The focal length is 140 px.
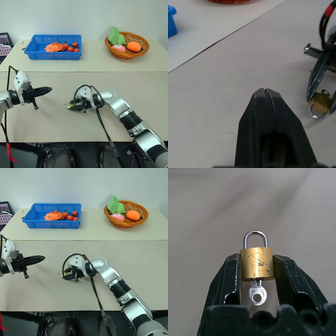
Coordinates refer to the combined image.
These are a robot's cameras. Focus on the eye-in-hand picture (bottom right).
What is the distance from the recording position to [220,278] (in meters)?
0.070

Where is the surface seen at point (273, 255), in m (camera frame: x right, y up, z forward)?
(0.016, -0.002, 0.104)

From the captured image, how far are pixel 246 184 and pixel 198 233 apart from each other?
11.2 centimetres

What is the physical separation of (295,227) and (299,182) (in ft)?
0.311

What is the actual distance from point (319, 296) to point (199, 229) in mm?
149

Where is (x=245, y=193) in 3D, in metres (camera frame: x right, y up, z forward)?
(-0.009, 0.087, 0.203)

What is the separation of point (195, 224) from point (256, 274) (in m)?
0.121

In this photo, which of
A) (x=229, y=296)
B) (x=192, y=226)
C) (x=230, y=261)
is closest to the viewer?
(x=229, y=296)

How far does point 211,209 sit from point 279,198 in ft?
0.313

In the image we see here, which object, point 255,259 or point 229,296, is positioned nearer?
point 229,296

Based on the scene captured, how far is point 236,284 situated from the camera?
0.064 m

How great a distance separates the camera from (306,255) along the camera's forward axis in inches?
5.66

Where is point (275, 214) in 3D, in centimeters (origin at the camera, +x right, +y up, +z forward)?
(3.0, 4.9, 17.9)

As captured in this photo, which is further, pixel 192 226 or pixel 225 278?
pixel 192 226

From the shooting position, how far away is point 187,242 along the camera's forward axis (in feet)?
0.509

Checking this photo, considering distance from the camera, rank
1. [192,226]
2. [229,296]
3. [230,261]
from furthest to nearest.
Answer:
[192,226] > [230,261] > [229,296]

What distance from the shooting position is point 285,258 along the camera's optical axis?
0.298ft

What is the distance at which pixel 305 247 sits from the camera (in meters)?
0.150

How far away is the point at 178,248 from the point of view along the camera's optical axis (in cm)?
14.9

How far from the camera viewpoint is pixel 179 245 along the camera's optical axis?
0.153 metres

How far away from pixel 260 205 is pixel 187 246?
0.108 metres

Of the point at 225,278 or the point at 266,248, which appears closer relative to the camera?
the point at 225,278

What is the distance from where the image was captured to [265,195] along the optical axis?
0.198 m
